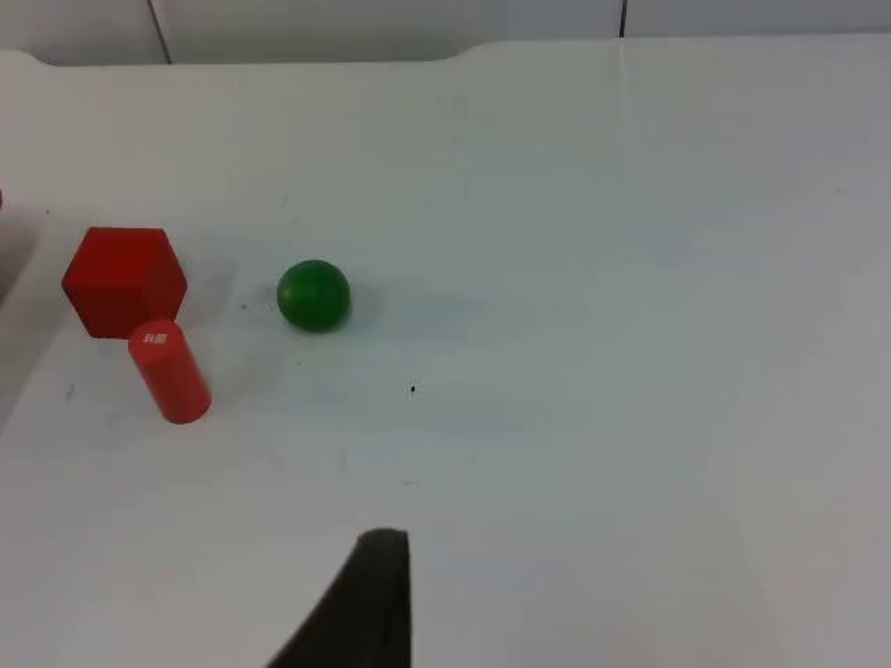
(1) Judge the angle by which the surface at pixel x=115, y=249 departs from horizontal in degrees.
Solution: 1
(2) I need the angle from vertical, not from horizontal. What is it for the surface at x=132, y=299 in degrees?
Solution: 2
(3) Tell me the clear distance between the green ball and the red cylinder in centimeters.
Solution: 6.1
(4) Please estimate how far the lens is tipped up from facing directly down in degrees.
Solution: 42
